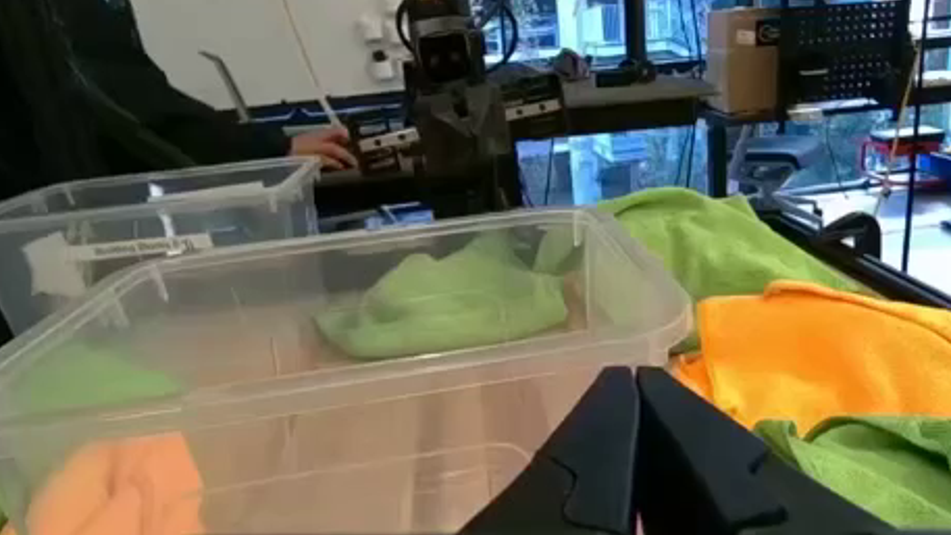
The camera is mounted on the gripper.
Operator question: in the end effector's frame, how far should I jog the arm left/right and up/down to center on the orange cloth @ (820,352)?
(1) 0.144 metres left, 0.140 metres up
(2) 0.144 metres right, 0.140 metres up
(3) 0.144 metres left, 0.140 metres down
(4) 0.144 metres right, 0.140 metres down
4

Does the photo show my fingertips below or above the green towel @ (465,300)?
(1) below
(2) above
1

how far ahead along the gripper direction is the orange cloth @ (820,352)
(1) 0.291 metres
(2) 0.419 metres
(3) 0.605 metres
1

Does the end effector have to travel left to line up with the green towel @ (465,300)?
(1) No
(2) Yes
2

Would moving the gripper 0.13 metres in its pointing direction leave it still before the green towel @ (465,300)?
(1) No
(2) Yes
2

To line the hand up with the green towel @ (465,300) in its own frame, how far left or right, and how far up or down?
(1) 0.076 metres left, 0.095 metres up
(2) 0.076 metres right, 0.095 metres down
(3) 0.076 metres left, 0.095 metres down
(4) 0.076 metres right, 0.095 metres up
3

